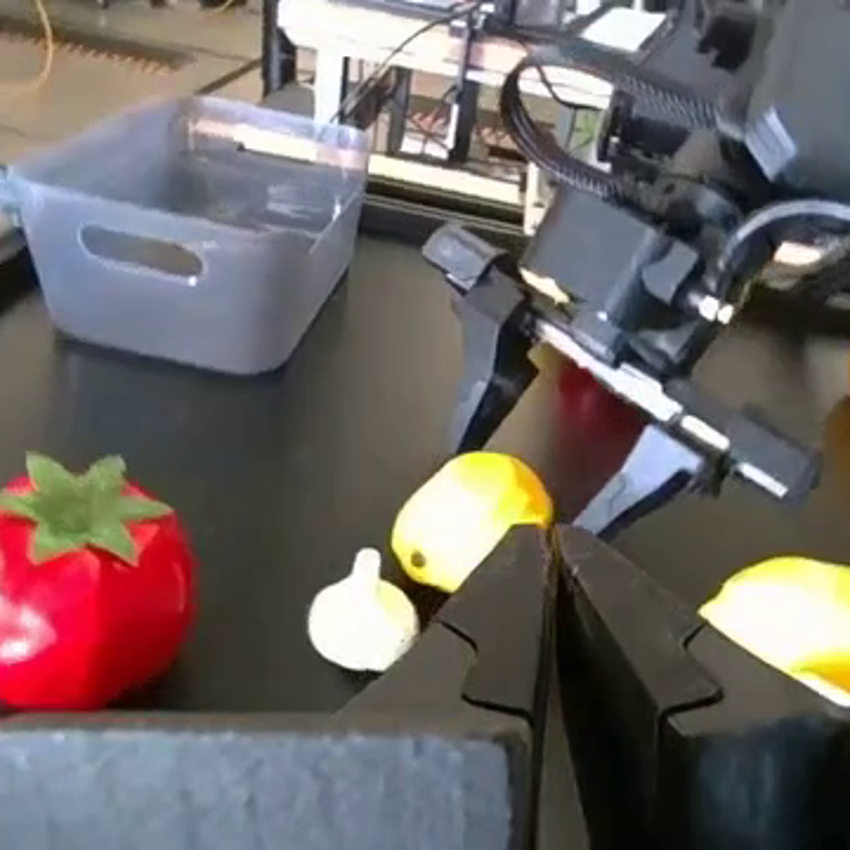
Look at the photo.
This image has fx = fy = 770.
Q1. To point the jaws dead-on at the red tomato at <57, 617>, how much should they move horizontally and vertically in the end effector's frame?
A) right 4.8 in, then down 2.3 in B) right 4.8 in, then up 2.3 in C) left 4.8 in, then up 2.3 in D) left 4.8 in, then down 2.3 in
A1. D)

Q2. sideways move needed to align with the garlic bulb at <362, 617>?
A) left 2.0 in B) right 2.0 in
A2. A)

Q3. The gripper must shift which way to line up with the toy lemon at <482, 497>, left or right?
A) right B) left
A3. B)

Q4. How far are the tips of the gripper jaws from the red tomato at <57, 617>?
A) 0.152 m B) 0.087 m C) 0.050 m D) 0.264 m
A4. A)

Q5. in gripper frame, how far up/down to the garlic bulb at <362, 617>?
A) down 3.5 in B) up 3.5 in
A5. A)

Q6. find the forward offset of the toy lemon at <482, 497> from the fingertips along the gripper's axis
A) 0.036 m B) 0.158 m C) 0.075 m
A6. B)

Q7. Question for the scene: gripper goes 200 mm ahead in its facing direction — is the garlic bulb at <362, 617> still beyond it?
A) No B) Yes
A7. A)

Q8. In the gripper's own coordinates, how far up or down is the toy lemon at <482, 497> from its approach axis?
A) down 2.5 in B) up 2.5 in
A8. A)

